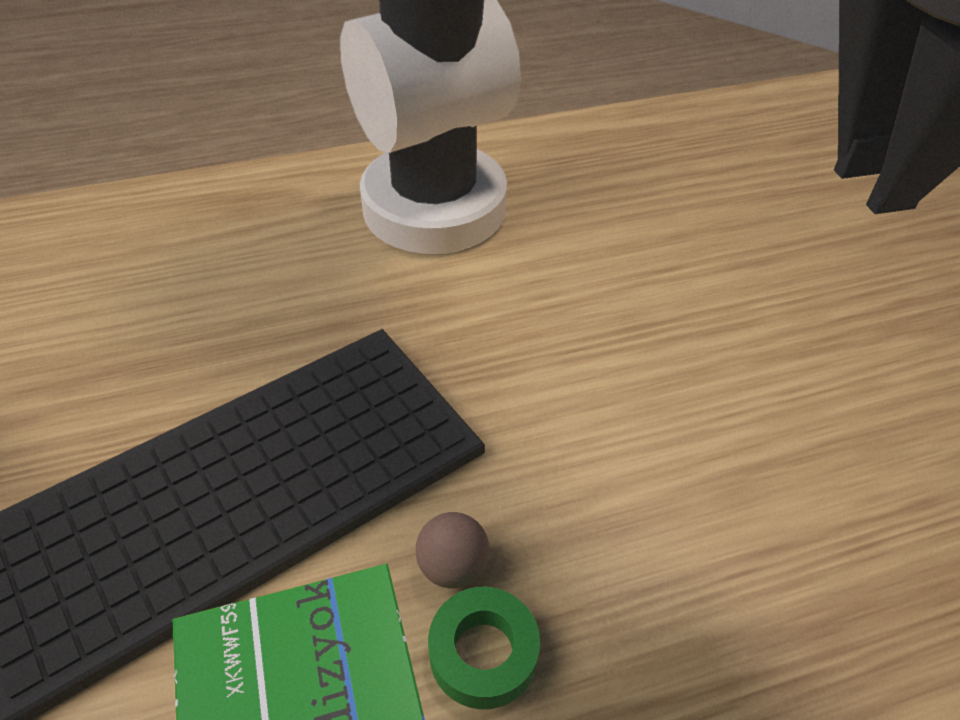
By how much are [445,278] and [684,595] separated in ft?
1.018

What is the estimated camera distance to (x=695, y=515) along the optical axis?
1.596 ft

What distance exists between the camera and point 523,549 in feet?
1.538

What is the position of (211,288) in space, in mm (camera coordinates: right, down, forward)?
(-216, -57, 620)

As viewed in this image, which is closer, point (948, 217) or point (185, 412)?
point (185, 412)

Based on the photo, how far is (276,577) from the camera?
0.454m

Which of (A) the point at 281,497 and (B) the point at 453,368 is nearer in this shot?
(A) the point at 281,497

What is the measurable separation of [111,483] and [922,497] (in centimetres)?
51.3

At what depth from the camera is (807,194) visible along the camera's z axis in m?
0.716

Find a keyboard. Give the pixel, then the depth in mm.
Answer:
(211,514), 463 mm

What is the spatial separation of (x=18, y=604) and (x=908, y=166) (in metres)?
0.477

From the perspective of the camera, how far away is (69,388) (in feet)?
1.799

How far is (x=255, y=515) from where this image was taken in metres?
0.463

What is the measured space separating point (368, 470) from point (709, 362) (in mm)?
265

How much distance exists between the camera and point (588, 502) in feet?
1.613

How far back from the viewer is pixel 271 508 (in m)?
0.466

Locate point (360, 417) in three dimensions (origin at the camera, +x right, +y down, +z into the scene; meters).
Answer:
(-0.079, 0.038, 0.513)

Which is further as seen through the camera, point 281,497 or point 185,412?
point 185,412
